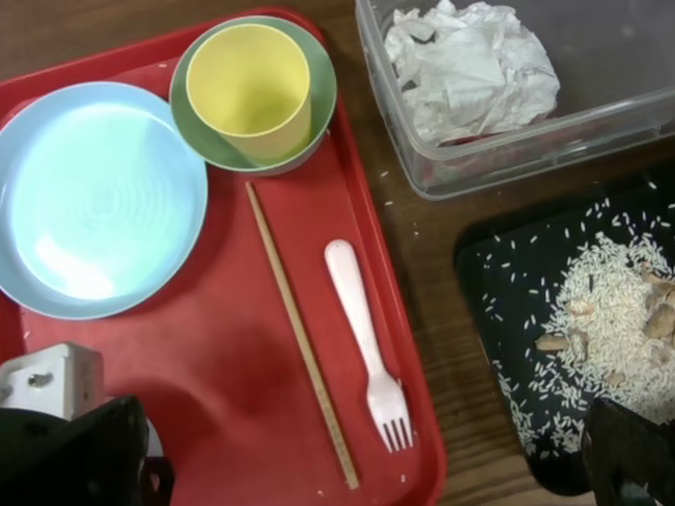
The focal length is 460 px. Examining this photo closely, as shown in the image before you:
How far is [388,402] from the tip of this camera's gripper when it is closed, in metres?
0.236

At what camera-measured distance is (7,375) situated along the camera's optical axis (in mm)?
222

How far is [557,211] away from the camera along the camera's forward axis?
0.338 metres

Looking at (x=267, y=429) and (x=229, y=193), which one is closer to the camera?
(x=267, y=429)

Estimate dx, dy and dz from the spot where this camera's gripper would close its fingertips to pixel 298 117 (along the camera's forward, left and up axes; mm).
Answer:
(185, 29, 117)

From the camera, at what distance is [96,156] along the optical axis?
37.6cm

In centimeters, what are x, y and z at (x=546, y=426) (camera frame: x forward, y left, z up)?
(31.7, -15.0, -12.4)

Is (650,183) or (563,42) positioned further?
(563,42)

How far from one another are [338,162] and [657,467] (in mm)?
314

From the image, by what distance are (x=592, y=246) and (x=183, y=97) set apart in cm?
30.9

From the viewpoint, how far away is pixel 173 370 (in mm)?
347

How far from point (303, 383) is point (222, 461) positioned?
0.080 meters

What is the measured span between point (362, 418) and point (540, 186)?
22.1 cm

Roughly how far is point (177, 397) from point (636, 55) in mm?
447

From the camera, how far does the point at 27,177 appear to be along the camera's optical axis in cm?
37.7

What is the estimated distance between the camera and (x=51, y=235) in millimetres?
369

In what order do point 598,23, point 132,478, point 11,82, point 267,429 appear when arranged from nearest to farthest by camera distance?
point 132,478, point 267,429, point 598,23, point 11,82

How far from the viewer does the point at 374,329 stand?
1.097 feet

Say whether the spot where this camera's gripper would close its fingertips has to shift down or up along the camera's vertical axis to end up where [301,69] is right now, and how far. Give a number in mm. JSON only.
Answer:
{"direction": "up", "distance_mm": 149}

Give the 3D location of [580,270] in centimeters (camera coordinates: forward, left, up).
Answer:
(33.0, -18.1, -1.3)

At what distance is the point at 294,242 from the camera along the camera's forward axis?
1.158ft

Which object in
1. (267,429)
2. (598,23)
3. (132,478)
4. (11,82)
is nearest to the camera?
(132,478)

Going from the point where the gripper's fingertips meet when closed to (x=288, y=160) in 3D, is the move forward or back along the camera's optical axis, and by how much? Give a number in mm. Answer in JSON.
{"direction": "forward", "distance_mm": 219}

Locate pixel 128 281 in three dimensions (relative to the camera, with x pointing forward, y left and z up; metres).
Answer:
(0.357, 0.159, -0.022)

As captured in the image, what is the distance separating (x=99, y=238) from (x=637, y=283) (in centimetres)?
41.1

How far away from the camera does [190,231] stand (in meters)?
0.352

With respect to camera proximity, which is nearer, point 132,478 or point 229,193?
point 132,478
